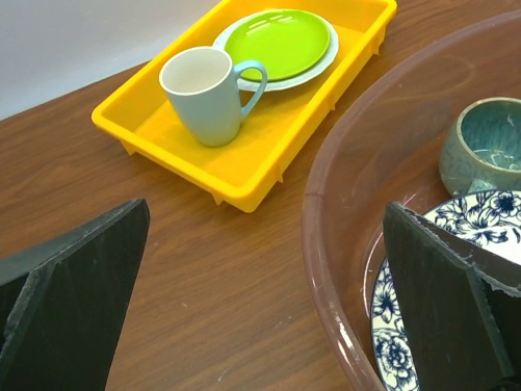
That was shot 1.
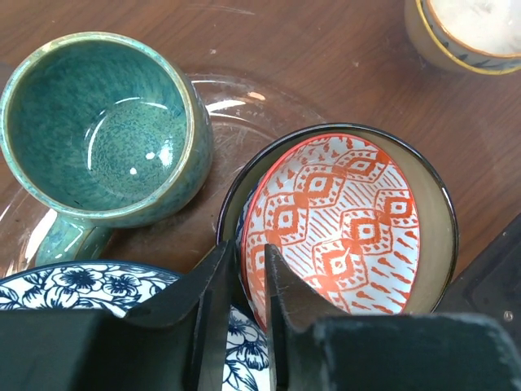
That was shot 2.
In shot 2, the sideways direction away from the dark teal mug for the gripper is right.
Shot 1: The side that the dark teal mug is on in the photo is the right.
